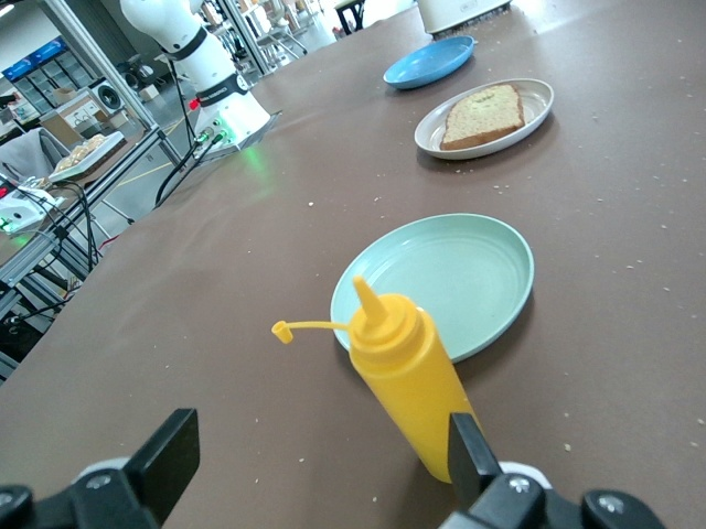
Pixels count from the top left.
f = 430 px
**Question:** Which of the two, the beige plate at (541,99) or pixel (427,34), is further from the camera? Answer in JSON.
**Answer:** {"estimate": "pixel (427,34)"}

**Question:** Which of the two, the mint-green plate at (441,277) or pixel (591,446), is further from the camera? Answer in JSON.
**Answer:** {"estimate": "mint-green plate at (441,277)"}

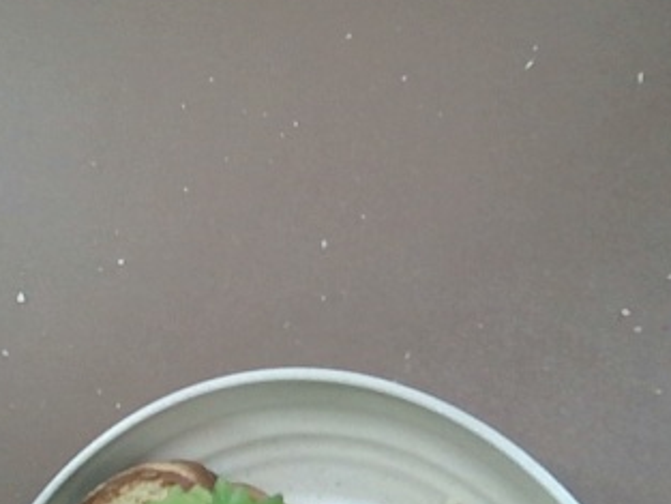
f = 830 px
**Question:** Which of the two, pixel (389,475) or pixel (172,305), is further from the camera? Answer in JSON.
**Answer:** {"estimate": "pixel (172,305)"}

**Question:** Which of the two, pixel (215,39) or pixel (125,393), is further from the camera? Answer in JSON.
**Answer:** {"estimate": "pixel (215,39)"}

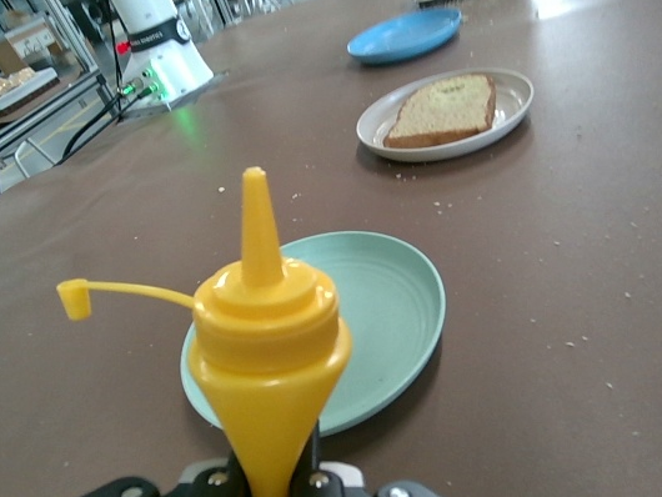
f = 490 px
**Question:** Which of the two, pixel (28,340) or pixel (232,365), is further from the camera? Answer in JSON.
**Answer:** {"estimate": "pixel (28,340)"}

**Question:** Which of the two, pixel (441,387) or the bottle at (269,342), is further from the camera? Answer in JSON.
**Answer:** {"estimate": "pixel (441,387)"}

